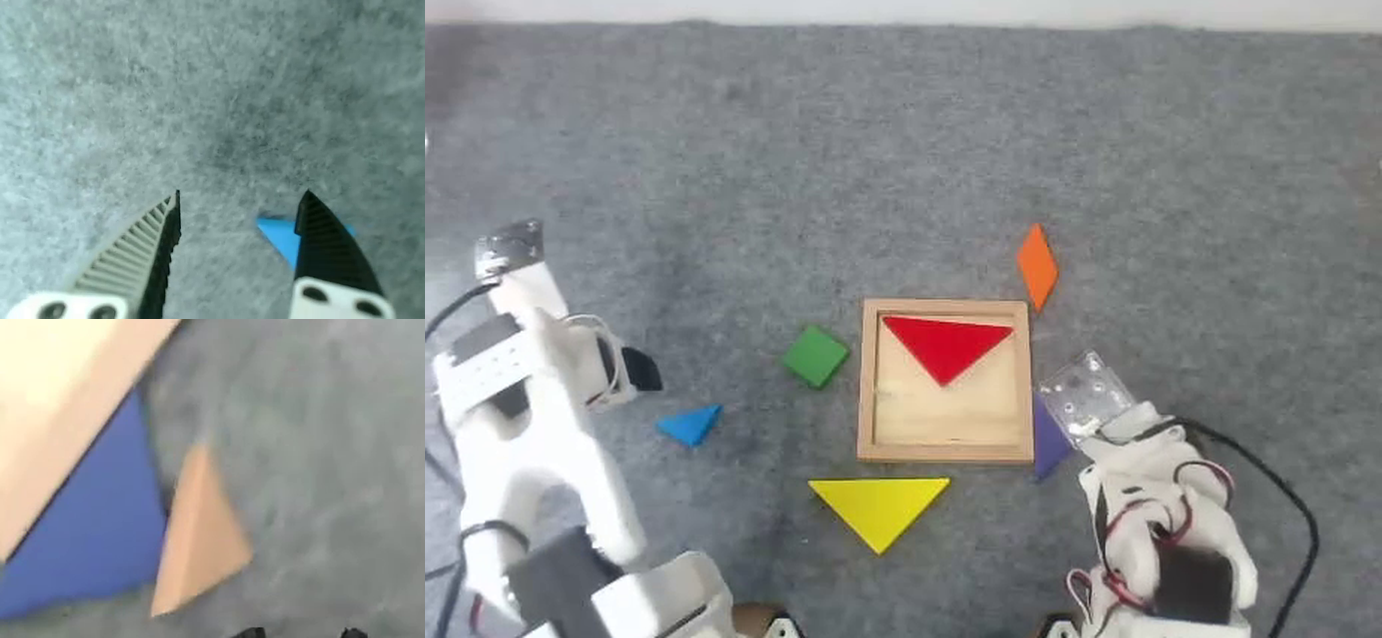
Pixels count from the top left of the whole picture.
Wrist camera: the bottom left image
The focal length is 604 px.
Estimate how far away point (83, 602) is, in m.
0.157
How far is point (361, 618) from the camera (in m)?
0.193
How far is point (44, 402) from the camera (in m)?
0.154
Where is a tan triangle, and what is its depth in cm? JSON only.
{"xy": [199, 533], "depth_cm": 16.1}
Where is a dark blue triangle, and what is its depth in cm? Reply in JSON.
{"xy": [92, 533], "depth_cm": 15.4}
